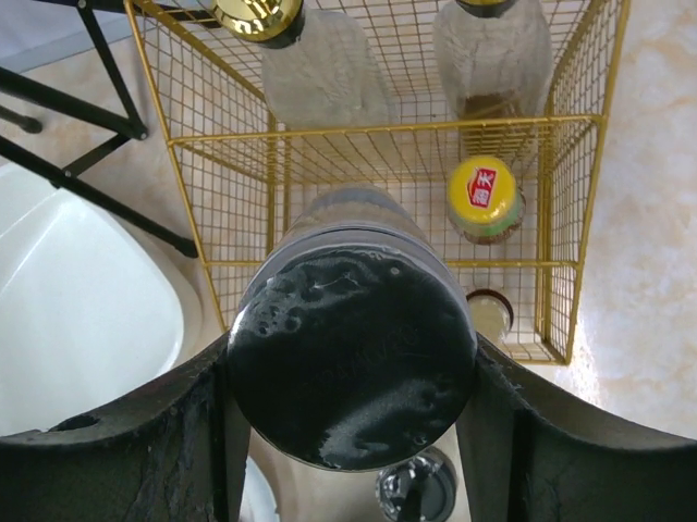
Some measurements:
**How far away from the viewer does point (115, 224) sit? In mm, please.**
447 millimeters

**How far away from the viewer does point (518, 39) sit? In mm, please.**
198 millimeters

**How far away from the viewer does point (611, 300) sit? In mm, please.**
417 millimeters

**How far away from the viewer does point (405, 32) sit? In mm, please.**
454 millimeters

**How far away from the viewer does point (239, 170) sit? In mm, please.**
388 millimeters

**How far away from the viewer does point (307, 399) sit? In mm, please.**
107 millimeters

